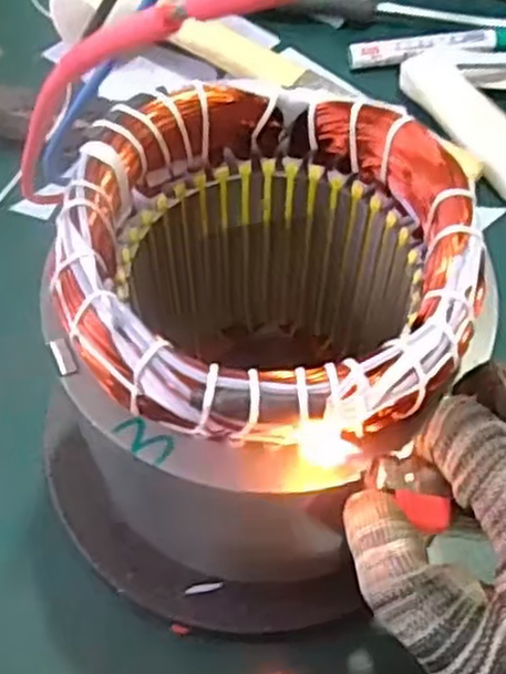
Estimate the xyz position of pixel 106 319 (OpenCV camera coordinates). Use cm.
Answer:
(-4.4, -0.5, 24.7)

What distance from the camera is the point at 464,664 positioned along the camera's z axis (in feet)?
0.722

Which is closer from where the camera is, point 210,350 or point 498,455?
point 498,455

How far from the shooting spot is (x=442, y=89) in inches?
20.76

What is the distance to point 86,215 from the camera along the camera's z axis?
0.876ft

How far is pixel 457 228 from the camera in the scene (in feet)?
0.866

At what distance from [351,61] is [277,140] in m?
0.273

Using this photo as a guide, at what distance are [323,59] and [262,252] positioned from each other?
268mm

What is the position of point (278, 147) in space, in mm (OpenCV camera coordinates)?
(10, -72, 319)

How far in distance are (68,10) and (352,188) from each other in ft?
1.031

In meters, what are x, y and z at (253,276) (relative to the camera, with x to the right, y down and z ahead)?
(0.000, -0.028, 0.377)

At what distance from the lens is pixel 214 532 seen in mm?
362

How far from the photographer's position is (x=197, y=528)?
1.193 ft

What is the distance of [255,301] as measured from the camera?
1.288ft

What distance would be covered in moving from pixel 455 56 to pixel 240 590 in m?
0.375

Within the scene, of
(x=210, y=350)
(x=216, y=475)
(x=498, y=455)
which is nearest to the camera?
(x=498, y=455)

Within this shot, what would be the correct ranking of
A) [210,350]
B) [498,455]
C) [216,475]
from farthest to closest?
1. [210,350]
2. [216,475]
3. [498,455]

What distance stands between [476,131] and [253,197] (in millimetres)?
238

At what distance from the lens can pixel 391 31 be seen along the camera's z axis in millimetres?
596

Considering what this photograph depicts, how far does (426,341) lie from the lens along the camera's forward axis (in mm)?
244

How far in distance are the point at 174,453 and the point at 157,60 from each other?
0.374m

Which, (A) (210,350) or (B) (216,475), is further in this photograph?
(A) (210,350)

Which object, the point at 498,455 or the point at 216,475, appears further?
the point at 216,475
